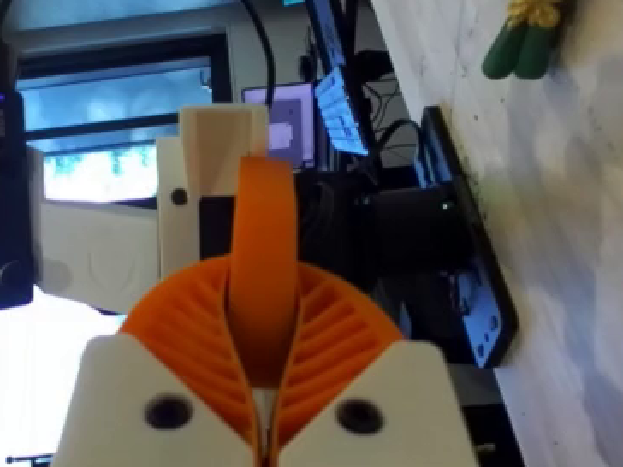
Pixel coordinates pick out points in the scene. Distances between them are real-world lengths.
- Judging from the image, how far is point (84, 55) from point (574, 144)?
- Around 296.9 centimetres
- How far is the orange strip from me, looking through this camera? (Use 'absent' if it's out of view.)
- Around 14.8 centimetres
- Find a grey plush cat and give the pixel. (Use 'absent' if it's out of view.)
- absent
